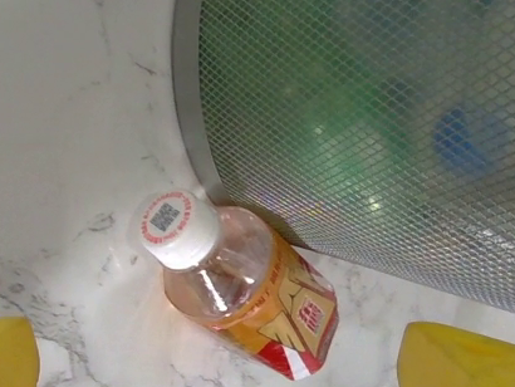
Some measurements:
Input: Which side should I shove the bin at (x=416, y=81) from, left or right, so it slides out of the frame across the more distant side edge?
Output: Right
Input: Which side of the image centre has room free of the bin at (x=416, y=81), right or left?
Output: Left
